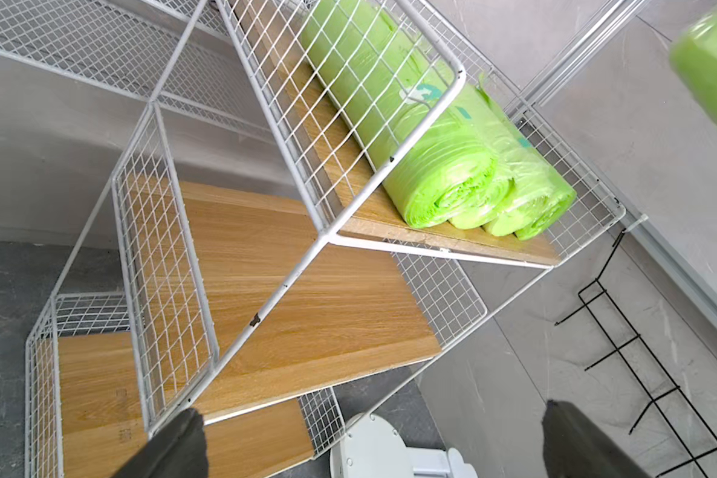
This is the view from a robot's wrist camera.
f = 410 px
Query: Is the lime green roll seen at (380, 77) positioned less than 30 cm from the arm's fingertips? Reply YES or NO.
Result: YES
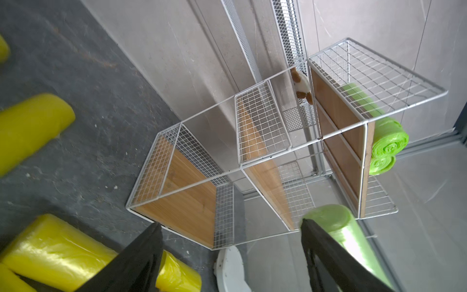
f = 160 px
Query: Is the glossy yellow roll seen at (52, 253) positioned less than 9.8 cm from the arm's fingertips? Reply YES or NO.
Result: NO
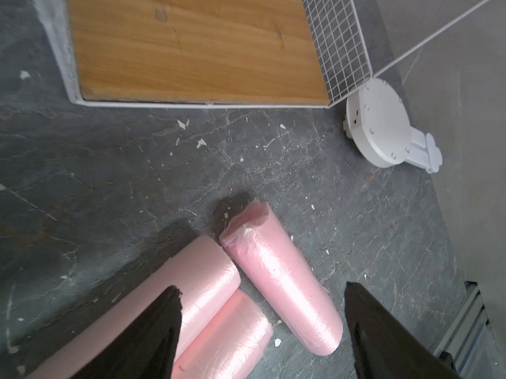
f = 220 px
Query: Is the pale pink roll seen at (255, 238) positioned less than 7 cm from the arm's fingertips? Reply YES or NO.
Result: NO
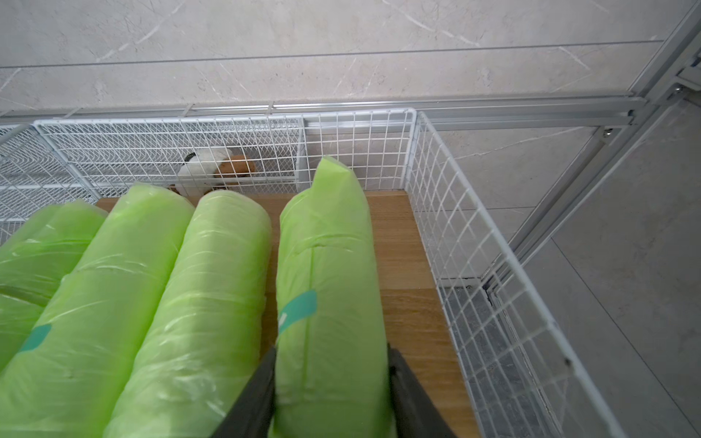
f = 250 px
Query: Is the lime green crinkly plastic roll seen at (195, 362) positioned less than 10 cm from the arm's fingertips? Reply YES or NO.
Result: YES
